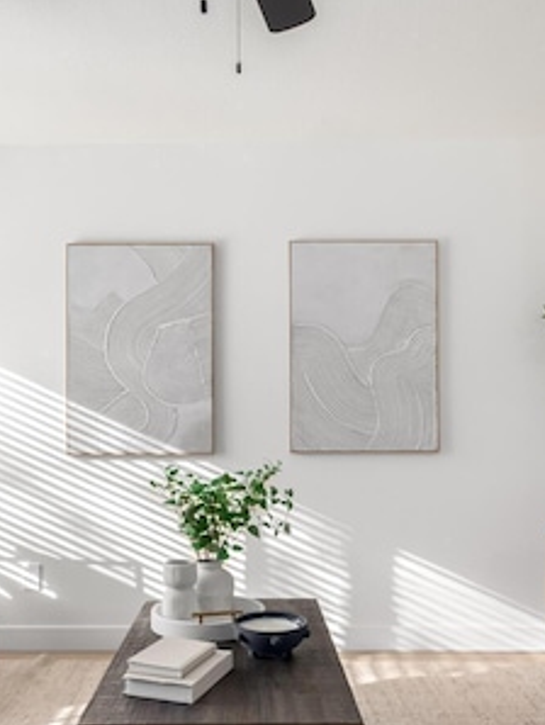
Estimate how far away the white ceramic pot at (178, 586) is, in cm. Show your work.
Opposite edges: (180, 559), (177, 620)
Actual size ≈ 18.5 cm
Apparent size = √((180 − 177)² + (620 − 559)²) = 61 px
Focal length ≈ 930 px
Depth = focal length × actual size / apparent size = 930 × 18.5 / 61 = 282.0 cm
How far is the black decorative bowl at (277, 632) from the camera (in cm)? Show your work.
Opposite edges: (237, 635), (310, 633)
Actual size ≈ 19.9 cm
Apparent size = √((310 − 237)² + (635 − 633)²) = 73 px
Depth = focal length × actual size / apparent size = 930 × 19.9 / 73 = 253.5 cm
